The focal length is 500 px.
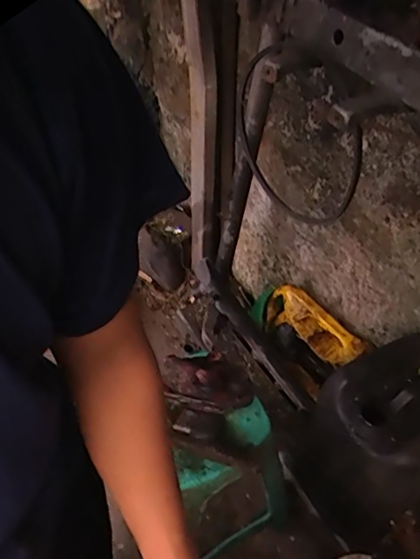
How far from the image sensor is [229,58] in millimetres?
1147

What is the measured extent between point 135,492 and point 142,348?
0.13 meters

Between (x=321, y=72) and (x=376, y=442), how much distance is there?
2.205ft

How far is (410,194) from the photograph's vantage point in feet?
2.87

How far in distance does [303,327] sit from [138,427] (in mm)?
850

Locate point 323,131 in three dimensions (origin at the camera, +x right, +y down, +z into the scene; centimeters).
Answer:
(22.3, -28.9, 97.4)

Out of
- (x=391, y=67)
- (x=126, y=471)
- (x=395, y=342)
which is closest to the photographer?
(x=126, y=471)

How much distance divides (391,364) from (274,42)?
640 mm

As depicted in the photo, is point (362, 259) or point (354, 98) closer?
point (354, 98)

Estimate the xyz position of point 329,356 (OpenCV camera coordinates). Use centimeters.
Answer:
(28.1, 18.1, 117.3)

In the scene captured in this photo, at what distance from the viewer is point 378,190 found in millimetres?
938

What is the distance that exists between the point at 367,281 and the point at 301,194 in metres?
0.24

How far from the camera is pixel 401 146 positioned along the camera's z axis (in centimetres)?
83.3

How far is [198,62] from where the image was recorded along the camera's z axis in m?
1.11

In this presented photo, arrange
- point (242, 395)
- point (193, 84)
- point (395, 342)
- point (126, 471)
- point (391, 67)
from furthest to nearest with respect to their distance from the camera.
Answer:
1. point (193, 84)
2. point (395, 342)
3. point (242, 395)
4. point (391, 67)
5. point (126, 471)

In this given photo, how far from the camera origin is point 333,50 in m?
0.71

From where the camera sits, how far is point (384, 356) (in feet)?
3.36

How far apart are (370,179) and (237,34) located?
461mm

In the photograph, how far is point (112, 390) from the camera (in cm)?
42.0

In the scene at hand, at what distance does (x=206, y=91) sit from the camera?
115.9 centimetres

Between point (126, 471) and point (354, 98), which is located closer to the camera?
point (126, 471)

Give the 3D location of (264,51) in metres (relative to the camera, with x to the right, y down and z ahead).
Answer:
(0.097, -0.404, 0.879)

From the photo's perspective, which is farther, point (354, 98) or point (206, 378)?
point (206, 378)
